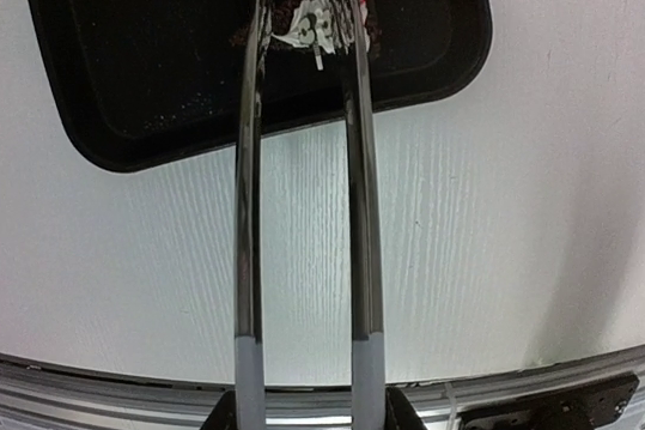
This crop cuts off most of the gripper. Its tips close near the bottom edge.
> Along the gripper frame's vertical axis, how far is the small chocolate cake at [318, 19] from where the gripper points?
Move 0.083 m up.
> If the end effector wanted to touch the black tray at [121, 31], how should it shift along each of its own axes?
Move the gripper 0.110 m left, 0.083 m up and 0.170 m forward.
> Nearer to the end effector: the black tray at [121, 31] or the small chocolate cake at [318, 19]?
The nearer one: the small chocolate cake.
